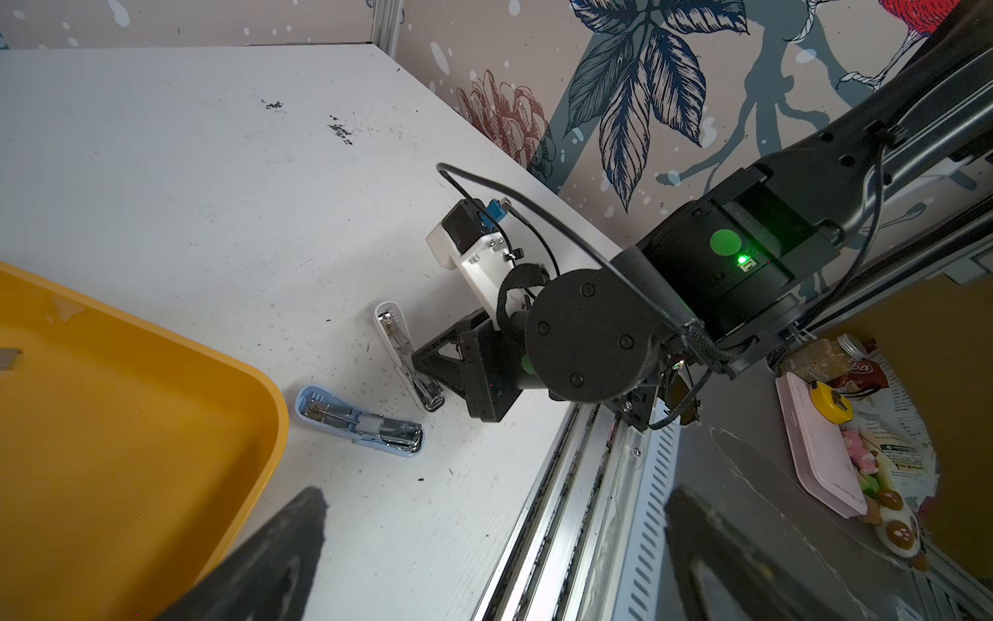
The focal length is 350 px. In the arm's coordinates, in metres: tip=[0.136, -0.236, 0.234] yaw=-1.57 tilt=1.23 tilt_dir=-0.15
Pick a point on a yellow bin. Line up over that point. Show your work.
Yellow bin: at (143, 438)
Spot straight below the gripper: (367, 591)
Gap right in the picture ≈ -0.170 m
Gap up in the picture ≈ 0.076 m
Picture right, in the arm's axes = (cos(yaw), sin(yaw)) = (cos(-1.57), sin(-1.57)) = (0.001, -1.000)
Picture up, in the arm's axes = (-sin(yaw), cos(yaw)) = (1.000, 0.001)
Move = gap right × picture right + gap up × picture up = -0.170 × (0.001, -1.000) + 0.076 × (1.000, 0.001) = (0.076, 0.170) m
Goal = tip + move = (0.136, -0.236) + (0.076, 0.170) = (0.212, -0.066) m
Distance to move = √(0.076² + 0.170²) = 0.186 m
Already lined up (within 0.02 m)? 0.186 ≥ 0.02, so no
